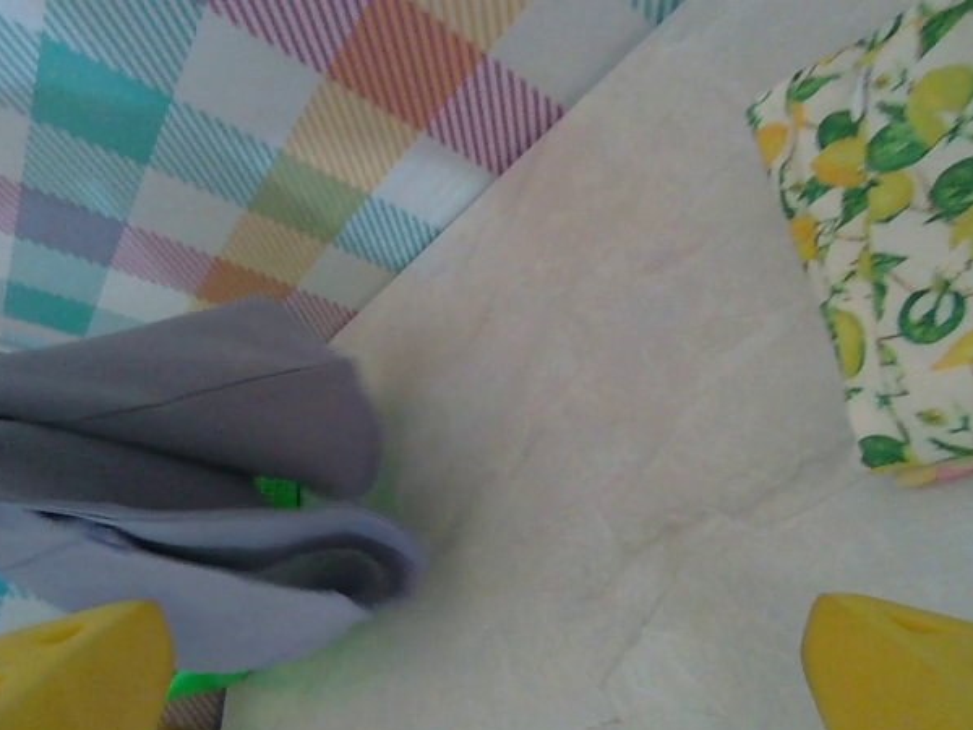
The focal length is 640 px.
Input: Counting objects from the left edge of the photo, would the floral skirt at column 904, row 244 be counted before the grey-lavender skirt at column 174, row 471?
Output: No.
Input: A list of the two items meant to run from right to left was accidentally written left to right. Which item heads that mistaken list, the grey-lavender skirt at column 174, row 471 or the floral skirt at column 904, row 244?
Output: The grey-lavender skirt.
